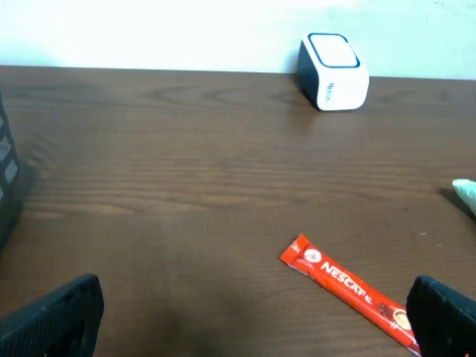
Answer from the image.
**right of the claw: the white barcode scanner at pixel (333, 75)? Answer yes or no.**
Yes

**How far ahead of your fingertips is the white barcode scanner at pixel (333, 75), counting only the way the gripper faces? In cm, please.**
Approximately 43 cm

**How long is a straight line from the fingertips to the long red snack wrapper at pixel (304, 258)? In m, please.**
Approximately 0.19 m

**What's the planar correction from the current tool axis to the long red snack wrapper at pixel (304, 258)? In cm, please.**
Right by 5 cm, then down by 11 cm

